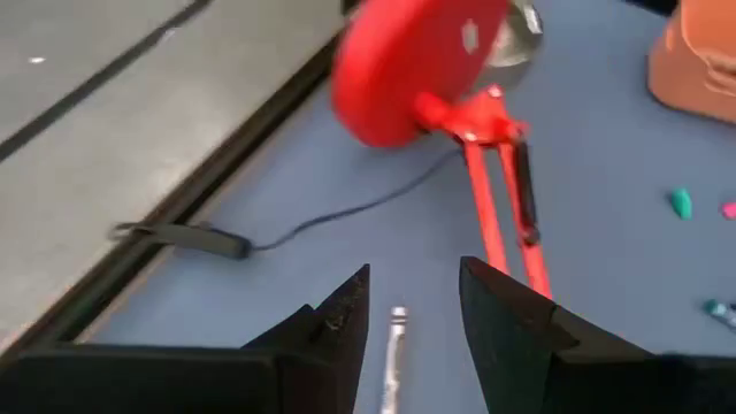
### Could you check if pixel (x=692, y=113) is closer to the camera than 50 centimetres? Answer yes or no.
Yes.

### Find the real distance, not the image one, between pixel (x=1, y=160) and the grey crayon @ (x=395, y=344). Reply in plain English.
That's roughly 162.5 centimetres.

### The grey crayon @ (x=395, y=344) — depth? Reply in plain English.
It's roughly 24.8 centimetres from the lens.

### Between pixel (x=656, y=87) and pixel (x=23, y=186), how much farther out is the latter? Reply in plain English.
The gap is 84.8 centimetres.

### what depth is pixel (x=293, y=335) at
Reply in plain English.
The depth is 6.1 centimetres.

